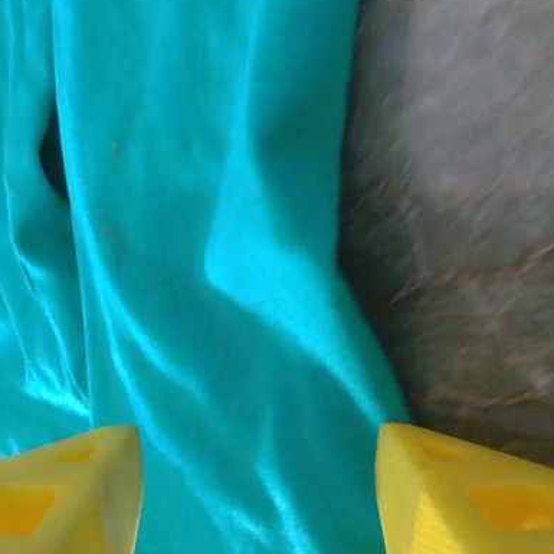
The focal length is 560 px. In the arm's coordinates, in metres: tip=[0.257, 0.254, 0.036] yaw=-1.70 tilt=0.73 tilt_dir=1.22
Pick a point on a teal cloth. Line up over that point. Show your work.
Teal cloth: pixel (171, 301)
Going straight down, the gripper lands at: (297, 420)
Offset right in the image ≈ -0.031 m
Offset up in the image ≈ 0.015 m
Image right, in the arm's axes = (cos(yaw), sin(yaw)) = (cos(-1.70), sin(-1.70)) = (-0.129, -0.992)
Image up, in the arm's axes = (-sin(yaw), cos(yaw)) = (0.992, -0.129)
Move = offset right · image right + offset up · image up = -0.031 · (-0.129, -0.992) + 0.015 · (0.992, -0.129) = (0.019, 0.029) m
Target = tip + move = (0.257, 0.254) + (0.019, 0.029) = (0.276, 0.283) m
Distance to move = √(0.019² + 0.029²) = 0.035 m
Lined up to begin with (within 0.02 m)? 0.035 ≥ 0.02, so no
